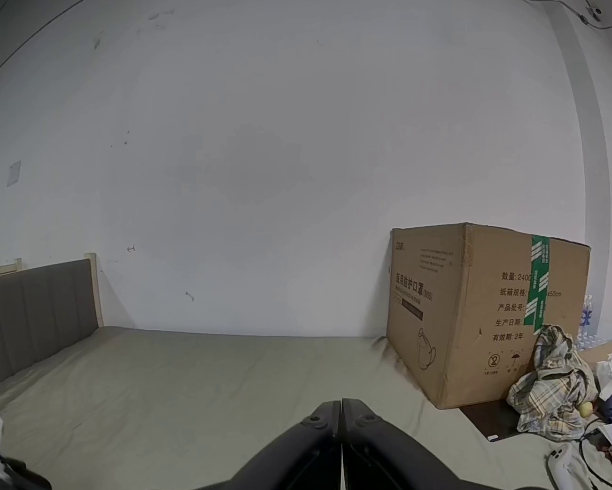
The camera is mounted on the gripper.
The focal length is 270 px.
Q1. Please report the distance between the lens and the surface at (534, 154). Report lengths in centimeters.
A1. It's about 107.8 cm away.

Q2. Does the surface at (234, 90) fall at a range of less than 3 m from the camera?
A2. yes

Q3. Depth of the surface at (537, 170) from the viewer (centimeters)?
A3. It's 108.0 cm away.

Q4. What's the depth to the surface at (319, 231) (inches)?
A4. That's 45.4 in.

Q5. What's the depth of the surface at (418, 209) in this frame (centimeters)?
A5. About 113.4 cm.

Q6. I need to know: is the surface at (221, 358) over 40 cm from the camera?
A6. yes

